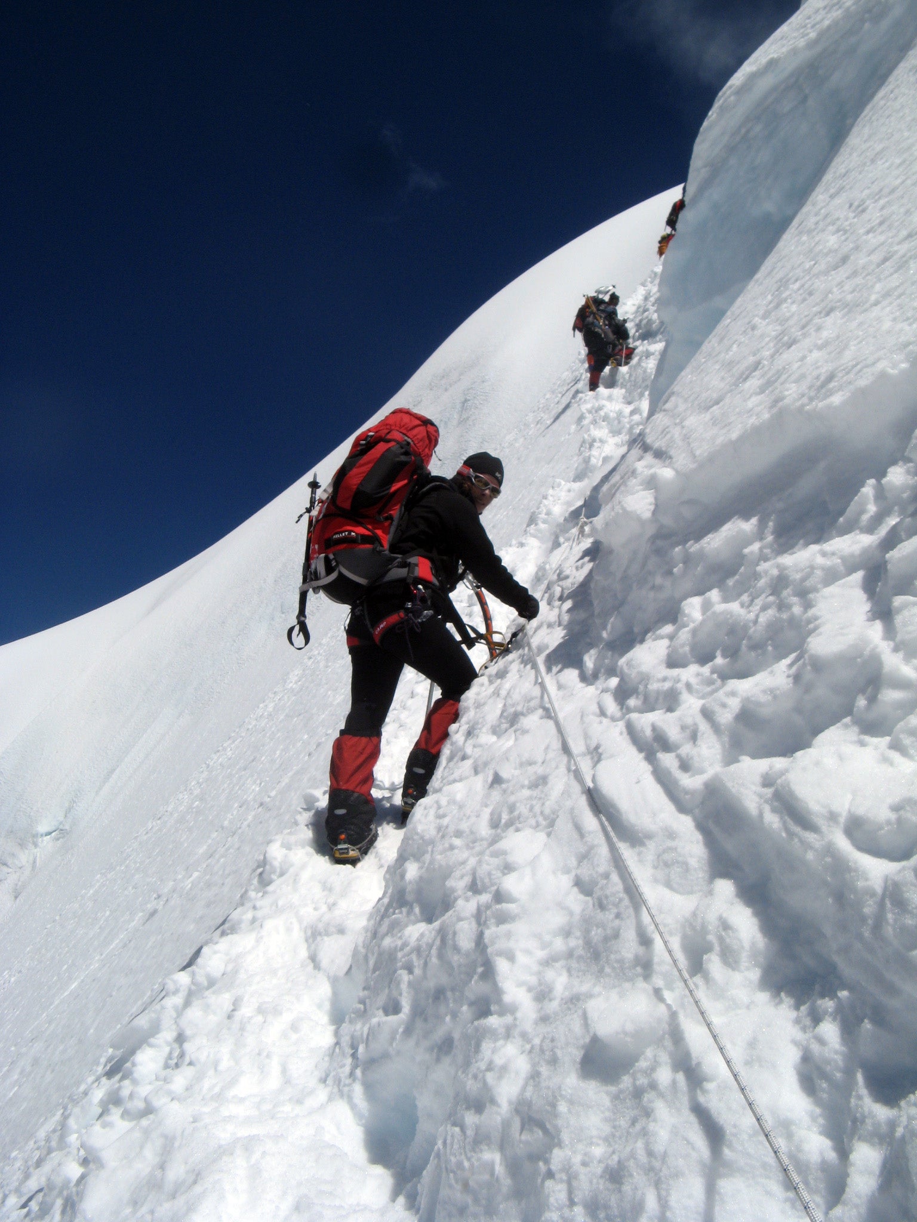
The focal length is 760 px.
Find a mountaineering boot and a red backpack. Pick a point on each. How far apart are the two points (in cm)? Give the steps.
Mountaineering boot: at (350, 825), depth ≈ 261.2 cm
Red backpack: at (367, 507), depth ≈ 271.6 cm
Gap in the image plane ≈ 110.4 cm
Depth gap = 271.6 - 261.2 = 10.4 cm
Distance = sqrt(gap in the image plane^2 + depth gap^2) = sqrt(110.4^2 + 10.4^2) = 110.9 cm
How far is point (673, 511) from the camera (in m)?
2.230
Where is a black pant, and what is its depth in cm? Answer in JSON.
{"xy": [390, 665], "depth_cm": 286.1}
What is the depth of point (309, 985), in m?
2.161
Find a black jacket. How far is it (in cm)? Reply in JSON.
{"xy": [454, 539], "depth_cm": 289.3}
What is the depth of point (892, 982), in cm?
122.9
